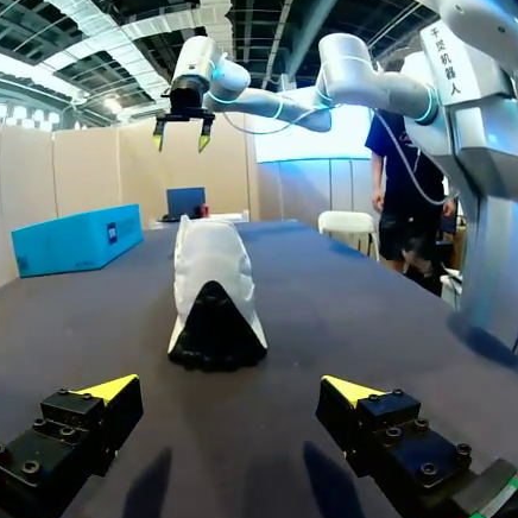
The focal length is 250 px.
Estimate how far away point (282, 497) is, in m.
0.098
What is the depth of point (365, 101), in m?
0.395
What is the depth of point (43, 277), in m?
0.523
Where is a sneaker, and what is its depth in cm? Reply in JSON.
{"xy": [212, 292], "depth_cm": 18.4}
